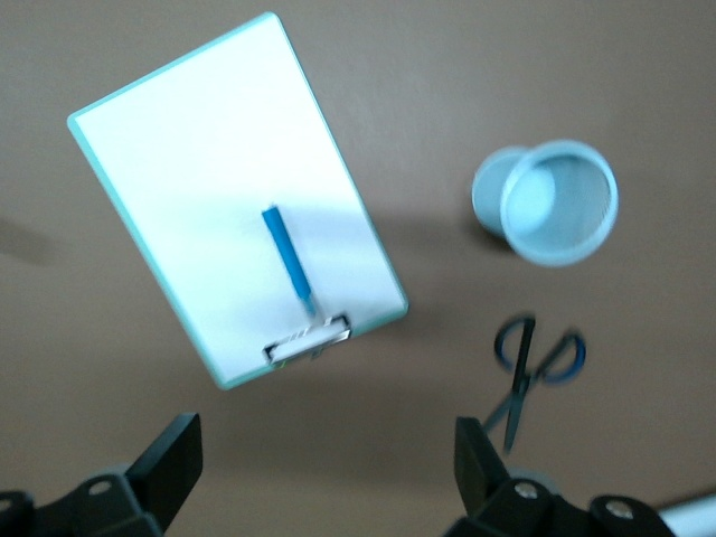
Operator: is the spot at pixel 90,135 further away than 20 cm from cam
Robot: Yes
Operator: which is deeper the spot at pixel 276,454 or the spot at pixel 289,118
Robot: The spot at pixel 276,454
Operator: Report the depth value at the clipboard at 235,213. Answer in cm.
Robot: About 42.5 cm
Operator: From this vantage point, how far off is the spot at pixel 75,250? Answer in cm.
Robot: About 43.6 cm
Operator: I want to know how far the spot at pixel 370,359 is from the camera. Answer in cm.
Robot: About 46.4 cm
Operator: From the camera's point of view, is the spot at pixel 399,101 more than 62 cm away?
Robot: No
